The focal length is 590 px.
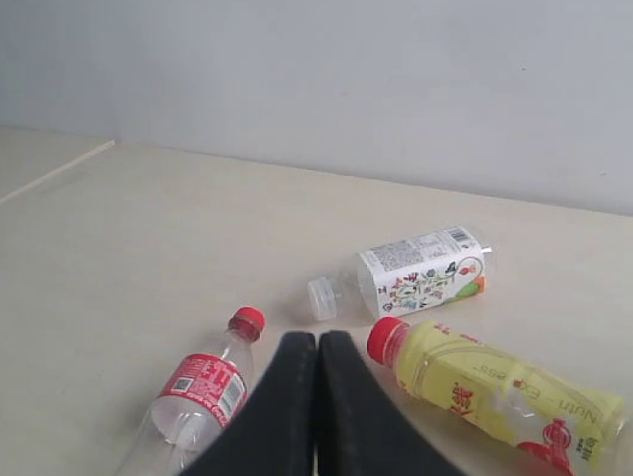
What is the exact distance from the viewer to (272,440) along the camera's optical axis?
0.079m

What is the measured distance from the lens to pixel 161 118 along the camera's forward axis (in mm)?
1035

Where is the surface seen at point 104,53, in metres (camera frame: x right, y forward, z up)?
(-0.367, 1.015, 0.318)

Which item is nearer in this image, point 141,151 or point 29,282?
point 29,282

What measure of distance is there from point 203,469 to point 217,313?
1.899 ft

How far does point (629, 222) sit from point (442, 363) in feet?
1.208

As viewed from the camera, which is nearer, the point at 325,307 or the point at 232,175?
the point at 325,307

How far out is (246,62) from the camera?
34.44 inches

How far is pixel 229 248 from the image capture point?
0.750 m

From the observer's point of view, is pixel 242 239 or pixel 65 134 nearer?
pixel 242 239

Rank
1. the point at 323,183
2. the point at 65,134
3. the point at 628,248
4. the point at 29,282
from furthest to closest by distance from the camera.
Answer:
the point at 65,134
the point at 323,183
the point at 29,282
the point at 628,248

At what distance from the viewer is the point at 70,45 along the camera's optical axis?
1.047 metres

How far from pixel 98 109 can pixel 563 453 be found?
98.9 cm

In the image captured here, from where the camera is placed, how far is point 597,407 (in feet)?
1.304

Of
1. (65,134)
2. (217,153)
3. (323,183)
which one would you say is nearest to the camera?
(323,183)

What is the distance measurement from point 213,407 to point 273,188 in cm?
46.7

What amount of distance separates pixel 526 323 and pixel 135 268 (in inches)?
18.00

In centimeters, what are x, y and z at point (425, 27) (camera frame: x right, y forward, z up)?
(13.1, 70.9, 25.4)

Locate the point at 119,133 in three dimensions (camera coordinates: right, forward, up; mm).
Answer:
(-373, 1117, 199)

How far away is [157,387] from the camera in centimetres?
55.8

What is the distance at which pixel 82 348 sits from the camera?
62.0 cm

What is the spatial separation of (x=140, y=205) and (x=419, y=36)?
0.467 metres

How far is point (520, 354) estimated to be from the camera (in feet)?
1.751
